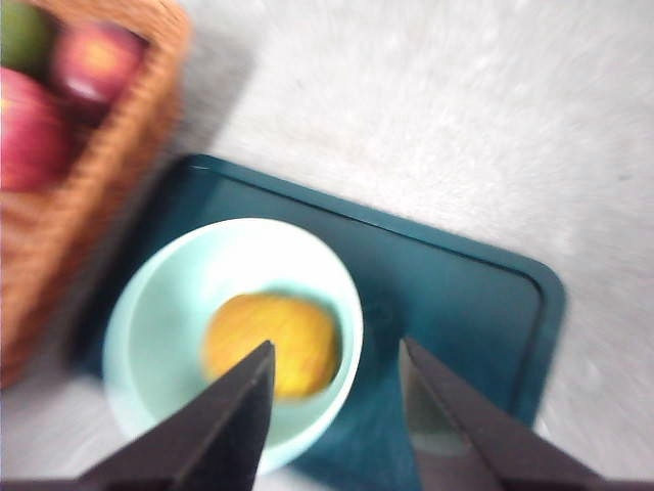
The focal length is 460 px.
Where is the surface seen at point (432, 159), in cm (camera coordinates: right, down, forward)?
(6.6, -5.8, 31.3)

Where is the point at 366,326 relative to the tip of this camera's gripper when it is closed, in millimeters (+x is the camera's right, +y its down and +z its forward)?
(18, 20, 151)

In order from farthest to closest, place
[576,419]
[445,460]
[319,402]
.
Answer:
[576,419] > [319,402] > [445,460]

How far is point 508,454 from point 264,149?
29.0 centimetres

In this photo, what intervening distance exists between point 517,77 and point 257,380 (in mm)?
310

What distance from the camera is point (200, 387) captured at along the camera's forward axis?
255mm

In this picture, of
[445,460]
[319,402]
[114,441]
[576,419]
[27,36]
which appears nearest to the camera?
[445,460]

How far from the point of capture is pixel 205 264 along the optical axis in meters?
0.262

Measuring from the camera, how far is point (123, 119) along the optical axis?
270 millimetres

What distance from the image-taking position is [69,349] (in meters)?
0.295

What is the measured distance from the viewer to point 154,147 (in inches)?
12.63

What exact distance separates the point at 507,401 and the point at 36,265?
26.4cm

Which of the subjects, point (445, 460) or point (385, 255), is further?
point (385, 255)

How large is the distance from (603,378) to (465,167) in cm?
14.9

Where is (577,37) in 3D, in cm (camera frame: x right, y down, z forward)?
(17.6, -15.0, 33.5)

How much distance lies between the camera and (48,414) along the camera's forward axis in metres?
0.281

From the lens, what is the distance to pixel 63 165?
29.5 centimetres

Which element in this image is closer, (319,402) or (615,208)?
(319,402)

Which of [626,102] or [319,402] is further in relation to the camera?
[626,102]

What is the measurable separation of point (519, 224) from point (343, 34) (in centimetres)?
20.1

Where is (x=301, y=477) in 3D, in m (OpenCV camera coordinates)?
(-0.018, 0.127, 0.253)

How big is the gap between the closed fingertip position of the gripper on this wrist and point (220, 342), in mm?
135

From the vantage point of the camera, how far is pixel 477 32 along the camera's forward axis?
34.7 cm

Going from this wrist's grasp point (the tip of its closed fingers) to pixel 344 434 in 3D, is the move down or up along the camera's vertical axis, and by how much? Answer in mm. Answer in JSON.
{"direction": "down", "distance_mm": 75}

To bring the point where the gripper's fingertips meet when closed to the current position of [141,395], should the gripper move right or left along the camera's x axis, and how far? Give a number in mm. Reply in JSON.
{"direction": "left", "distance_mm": 95}

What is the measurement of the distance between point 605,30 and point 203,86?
0.301m

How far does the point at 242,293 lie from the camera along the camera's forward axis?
0.838 feet
